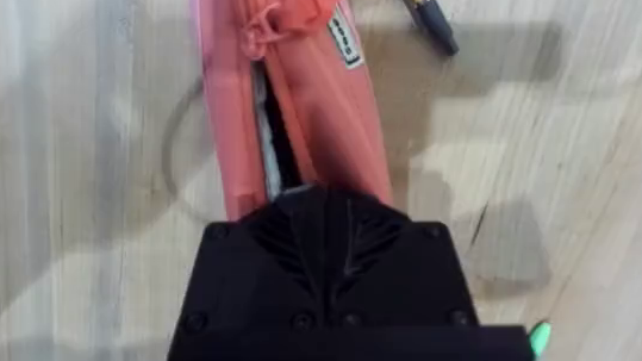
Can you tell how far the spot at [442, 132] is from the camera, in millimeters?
257 mm
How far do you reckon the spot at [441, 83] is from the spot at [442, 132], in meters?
0.03 m
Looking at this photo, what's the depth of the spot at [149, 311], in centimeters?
32 cm
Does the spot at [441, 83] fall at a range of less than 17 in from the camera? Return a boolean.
true
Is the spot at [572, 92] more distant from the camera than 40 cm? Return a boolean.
false
